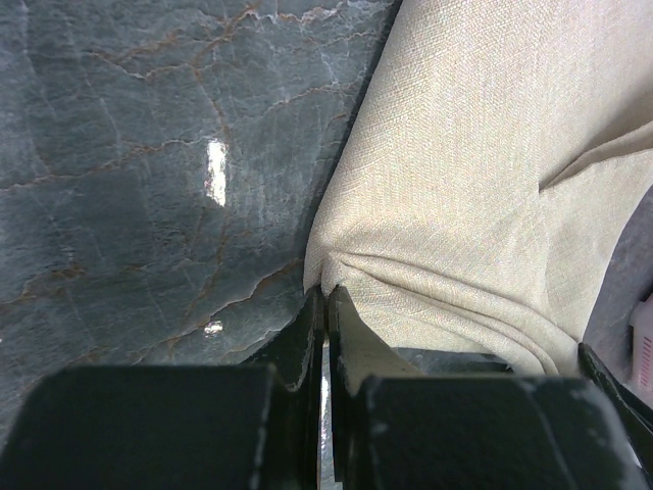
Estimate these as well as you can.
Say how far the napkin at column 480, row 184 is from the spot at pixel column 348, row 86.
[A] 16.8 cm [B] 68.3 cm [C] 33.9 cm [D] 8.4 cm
[D] 8.4 cm
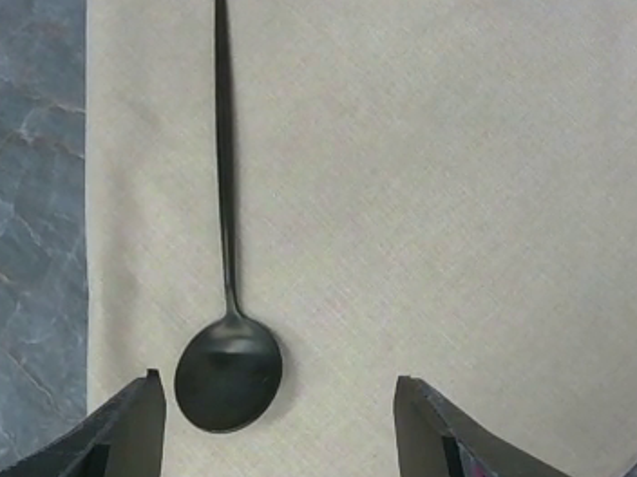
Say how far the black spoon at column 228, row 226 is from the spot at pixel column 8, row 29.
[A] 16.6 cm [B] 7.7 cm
[A] 16.6 cm
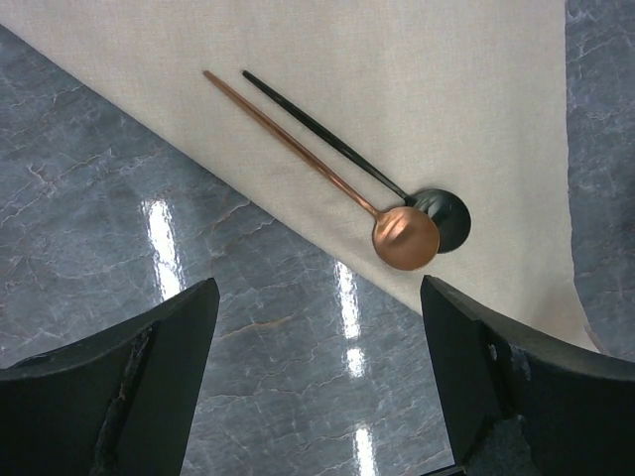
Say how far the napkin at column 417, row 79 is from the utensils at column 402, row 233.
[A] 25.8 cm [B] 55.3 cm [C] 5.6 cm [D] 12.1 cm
[D] 12.1 cm
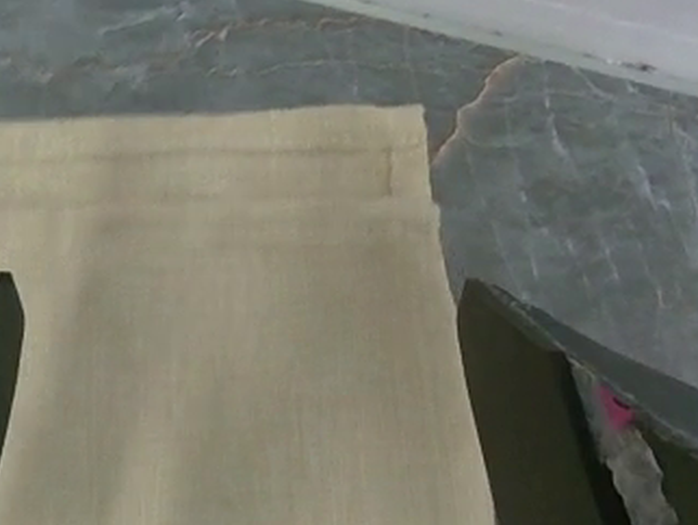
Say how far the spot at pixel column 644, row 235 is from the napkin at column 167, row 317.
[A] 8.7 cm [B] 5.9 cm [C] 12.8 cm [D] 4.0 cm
[C] 12.8 cm
